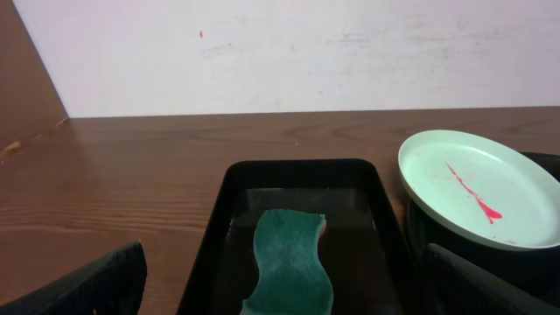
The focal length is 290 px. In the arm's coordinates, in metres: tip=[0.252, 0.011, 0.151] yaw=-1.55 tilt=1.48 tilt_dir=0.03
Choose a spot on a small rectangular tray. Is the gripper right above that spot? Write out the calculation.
Small rectangular tray: at (333, 187)
Spot straight below the gripper: below the picture
Error right in the picture ~ 0.061 m
Error up in the picture ~ 0.241 m
Picture right, in the arm's axes = (cos(yaw), sin(yaw)) = (cos(-1.55), sin(-1.55)) = (0.021, -1.000)
Picture up, in the arm's axes = (-sin(yaw), cos(yaw)) = (1.000, 0.021)
Move = error right * picture right + error up * picture up = 0.061 * (0.021, -1.000) + 0.241 * (1.000, 0.021) = (0.242, -0.056) m
Goal = tip + move = (0.252, 0.011) + (0.242, -0.056) = (0.494, -0.045) m
Length of the move = sqrt(0.242**2 + (-0.056)**2) = 0.248 m
Lined up (within 0.02 m)? 0.248 >= 0.02, so no
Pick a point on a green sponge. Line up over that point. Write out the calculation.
Green sponge: at (292, 292)
Spot straight below the gripper: below the picture
Error right in the picture ~ 0.004 m
Error up in the picture ~ 0.075 m
Picture right, in the arm's axes = (cos(yaw), sin(yaw)) = (cos(-1.55), sin(-1.55)) = (0.021, -1.000)
Picture up, in the arm's axes = (-sin(yaw), cos(yaw)) = (1.000, 0.021)
Move = error right * picture right + error up * picture up = 0.004 * (0.021, -1.000) + 0.075 * (1.000, 0.021) = (0.075, -0.002) m
Goal = tip + move = (0.252, 0.011) + (0.075, -0.002) = (0.327, 0.009) m
Length of the move = sqrt(0.075**2 + (-0.002)**2) = 0.075 m
Lined up to begin with (within 0.02 m)? 0.075 >= 0.02, so no
